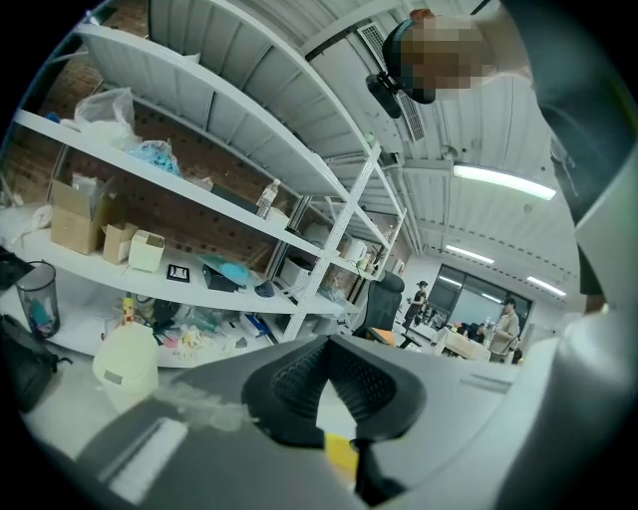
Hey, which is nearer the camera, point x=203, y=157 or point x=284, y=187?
Point x=203, y=157.
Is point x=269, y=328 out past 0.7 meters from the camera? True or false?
True.
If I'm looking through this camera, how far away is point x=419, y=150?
About 1.56 meters.
